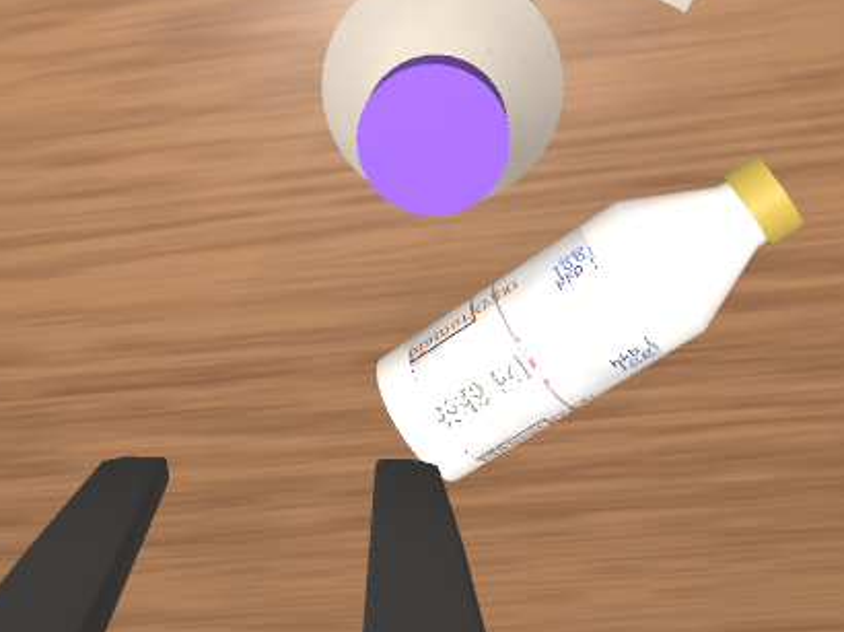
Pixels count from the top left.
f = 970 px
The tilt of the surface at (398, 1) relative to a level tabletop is 65°.
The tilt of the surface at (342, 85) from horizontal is 65°.
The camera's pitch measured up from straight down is 23°.
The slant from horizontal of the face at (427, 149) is 0°.
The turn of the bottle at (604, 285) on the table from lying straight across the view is 37°.
